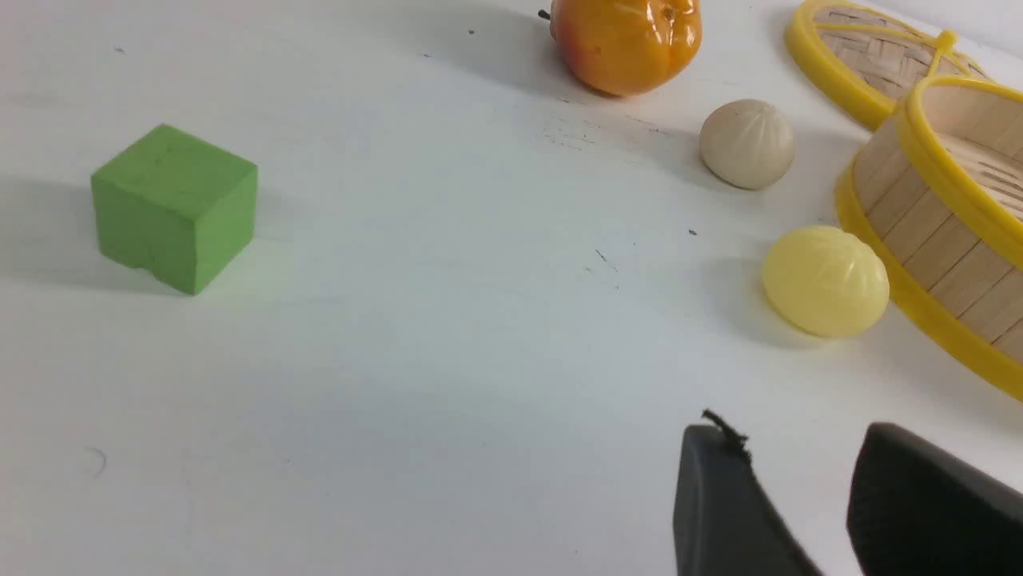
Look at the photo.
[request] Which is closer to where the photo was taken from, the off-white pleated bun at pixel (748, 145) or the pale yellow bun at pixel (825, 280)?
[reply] The pale yellow bun
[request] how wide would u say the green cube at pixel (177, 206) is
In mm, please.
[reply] 54 millimeters
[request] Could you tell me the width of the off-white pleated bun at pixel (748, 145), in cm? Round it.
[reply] 5 centimeters
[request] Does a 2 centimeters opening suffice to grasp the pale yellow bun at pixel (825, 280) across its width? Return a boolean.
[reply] False
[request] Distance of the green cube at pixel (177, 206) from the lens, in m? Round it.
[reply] 0.22 meters
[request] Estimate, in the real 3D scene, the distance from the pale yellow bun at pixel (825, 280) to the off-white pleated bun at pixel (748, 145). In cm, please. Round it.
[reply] 10 centimeters
